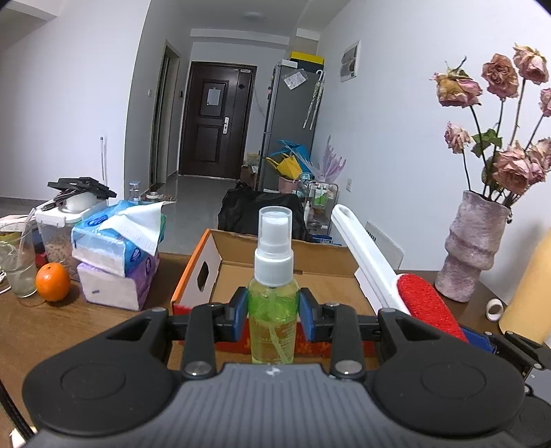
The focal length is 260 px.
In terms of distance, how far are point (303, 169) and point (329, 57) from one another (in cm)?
138.7

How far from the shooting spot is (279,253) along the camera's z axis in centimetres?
13.0

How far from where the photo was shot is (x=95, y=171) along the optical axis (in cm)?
215.9

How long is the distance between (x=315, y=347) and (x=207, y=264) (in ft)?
0.714

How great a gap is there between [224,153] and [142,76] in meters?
2.355

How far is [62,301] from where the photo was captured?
29.3 cm

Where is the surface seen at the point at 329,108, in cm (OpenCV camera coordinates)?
(54.7, -121.9, 235.1)

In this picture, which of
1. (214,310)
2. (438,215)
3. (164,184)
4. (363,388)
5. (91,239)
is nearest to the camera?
(363,388)

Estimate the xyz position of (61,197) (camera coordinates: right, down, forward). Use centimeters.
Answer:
(-34.4, -5.3, 30.8)

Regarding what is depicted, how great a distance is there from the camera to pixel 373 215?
143.9cm

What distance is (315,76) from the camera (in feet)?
8.307

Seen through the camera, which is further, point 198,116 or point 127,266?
point 198,116

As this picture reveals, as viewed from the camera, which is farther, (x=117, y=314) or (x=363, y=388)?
(x=117, y=314)

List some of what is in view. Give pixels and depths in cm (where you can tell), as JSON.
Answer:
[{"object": "green spray bottle", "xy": [274, 311], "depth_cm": 13.5}, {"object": "glass", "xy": [18, 272]}, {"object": "open cardboard box", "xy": [236, 275], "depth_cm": 46.8}, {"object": "wooden table", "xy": [34, 324]}]

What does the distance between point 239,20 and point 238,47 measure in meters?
0.723

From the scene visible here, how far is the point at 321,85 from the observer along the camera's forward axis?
256.1 cm

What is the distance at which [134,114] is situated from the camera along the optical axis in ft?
7.203

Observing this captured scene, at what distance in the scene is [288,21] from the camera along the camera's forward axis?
9.257 ft
